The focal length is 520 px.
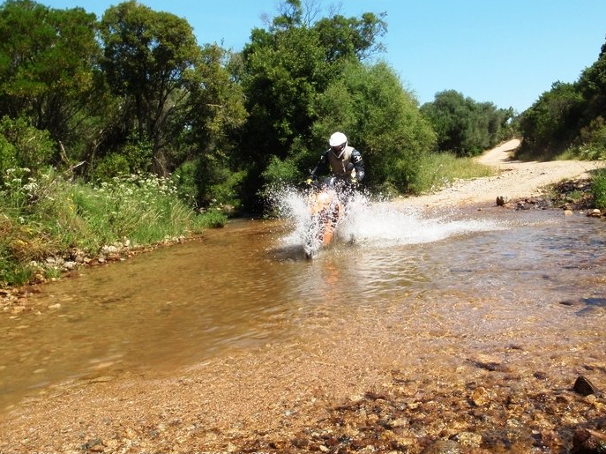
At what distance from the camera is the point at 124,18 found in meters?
20.2

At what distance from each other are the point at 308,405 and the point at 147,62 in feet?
65.1

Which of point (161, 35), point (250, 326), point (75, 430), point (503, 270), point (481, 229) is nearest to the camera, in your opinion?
point (75, 430)

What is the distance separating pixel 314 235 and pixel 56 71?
38.3ft

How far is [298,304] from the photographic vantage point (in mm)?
5894

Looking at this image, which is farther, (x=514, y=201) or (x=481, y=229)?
(x=514, y=201)

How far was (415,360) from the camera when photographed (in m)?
3.79

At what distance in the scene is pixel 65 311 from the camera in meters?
6.70

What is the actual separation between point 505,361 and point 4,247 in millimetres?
7686

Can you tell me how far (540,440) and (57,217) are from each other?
10160 mm

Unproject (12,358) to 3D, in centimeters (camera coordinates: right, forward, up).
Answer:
(-268, 496, -121)

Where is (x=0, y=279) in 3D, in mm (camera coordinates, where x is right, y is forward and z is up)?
(-4553, 8070, -780)

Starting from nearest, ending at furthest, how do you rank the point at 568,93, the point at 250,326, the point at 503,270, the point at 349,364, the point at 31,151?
the point at 349,364
the point at 250,326
the point at 503,270
the point at 31,151
the point at 568,93

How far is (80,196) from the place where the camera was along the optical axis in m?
12.0

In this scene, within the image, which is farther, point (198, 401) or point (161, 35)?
point (161, 35)

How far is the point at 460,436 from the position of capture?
2647 mm

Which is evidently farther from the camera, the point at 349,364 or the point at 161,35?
the point at 161,35

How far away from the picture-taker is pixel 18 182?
393 inches

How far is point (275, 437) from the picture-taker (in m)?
2.92

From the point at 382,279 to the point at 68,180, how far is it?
10.8 meters

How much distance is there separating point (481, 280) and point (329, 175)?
4868 millimetres

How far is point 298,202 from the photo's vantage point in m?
13.5

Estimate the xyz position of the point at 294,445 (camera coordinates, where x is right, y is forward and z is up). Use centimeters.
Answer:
(-4, 280, -115)
